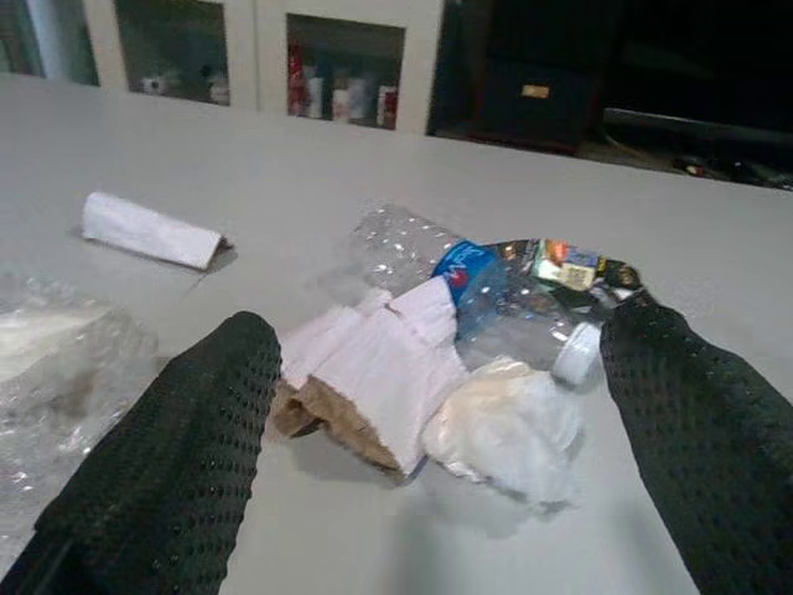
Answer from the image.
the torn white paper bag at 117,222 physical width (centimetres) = 3
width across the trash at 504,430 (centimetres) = 5
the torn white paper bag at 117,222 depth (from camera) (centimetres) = 33
